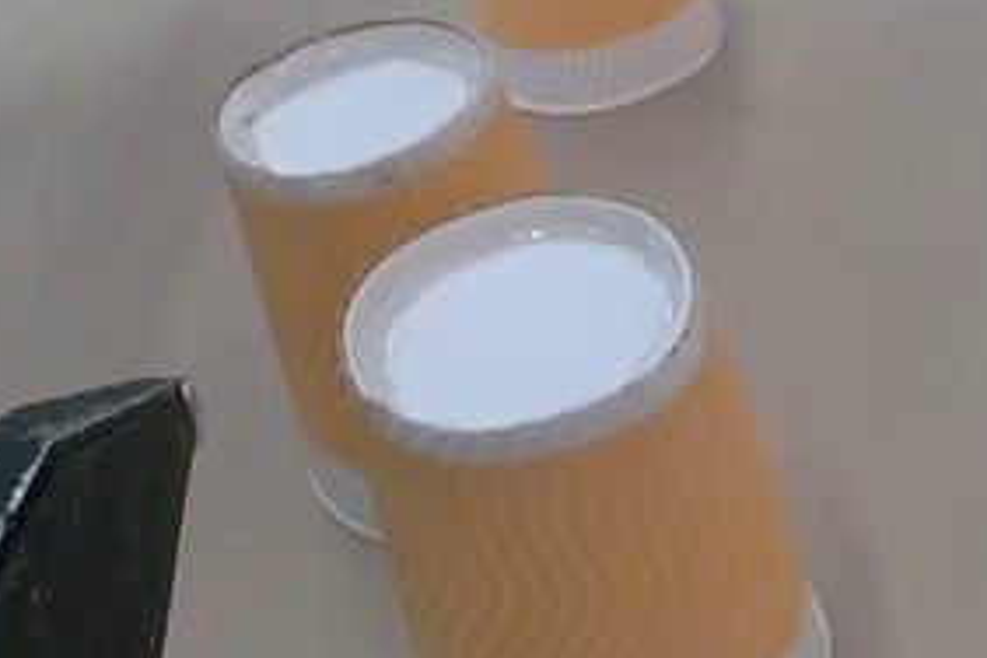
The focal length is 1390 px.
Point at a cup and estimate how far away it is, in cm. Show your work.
Pixel: (614, 610)
Endpoints: (398, 580), (763, 458)
Apparent span = √((763 − 398)² + (580 − 458)²) = 385 px
Real span ≈ 5.7 cm
Depth = focal length × real span ÷ apparent span = 1390 × 5.7 ÷ 385 = 20.6 cm
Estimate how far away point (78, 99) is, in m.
0.48
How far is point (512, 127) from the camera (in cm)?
25.7
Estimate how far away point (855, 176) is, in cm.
35.0
